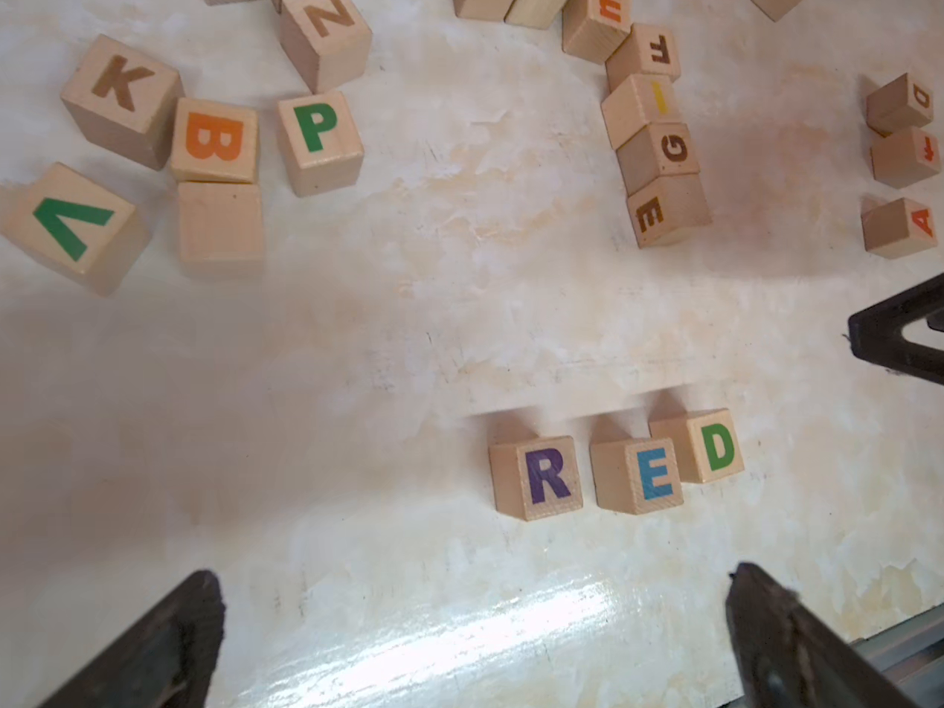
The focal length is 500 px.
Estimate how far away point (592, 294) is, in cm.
27.8
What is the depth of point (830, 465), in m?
0.312
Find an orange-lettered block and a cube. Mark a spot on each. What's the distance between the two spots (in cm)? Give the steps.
Orange-lettered block: at (216, 129), depth ≈ 19.7 cm
Cube: at (121, 91), depth ≈ 18.8 cm
Offset in the image plane ≈ 3.3 cm
Depth offset = 19.7 - 18.8 = 0.9 cm
Straight-line distance = √(offset in the image plane² + depth offset²) = √(3.3² + 0.9²) = 3.4 cm
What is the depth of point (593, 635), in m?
0.237
